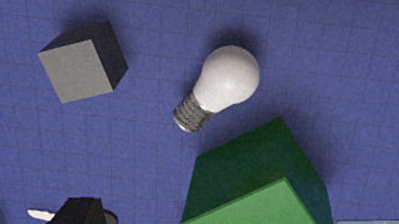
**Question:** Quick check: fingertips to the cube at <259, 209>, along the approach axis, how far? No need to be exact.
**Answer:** 6 centimeters

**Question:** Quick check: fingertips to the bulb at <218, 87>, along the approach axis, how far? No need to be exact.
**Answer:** 9 centimeters

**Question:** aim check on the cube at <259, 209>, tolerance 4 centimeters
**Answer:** no

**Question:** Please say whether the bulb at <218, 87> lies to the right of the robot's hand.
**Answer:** no

